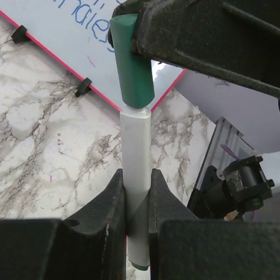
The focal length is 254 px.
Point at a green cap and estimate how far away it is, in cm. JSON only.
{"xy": [132, 65], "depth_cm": 8.9}
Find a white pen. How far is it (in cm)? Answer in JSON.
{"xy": [135, 152], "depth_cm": 10.5}
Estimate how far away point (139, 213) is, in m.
0.12
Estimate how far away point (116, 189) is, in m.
0.11
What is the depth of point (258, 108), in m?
0.70
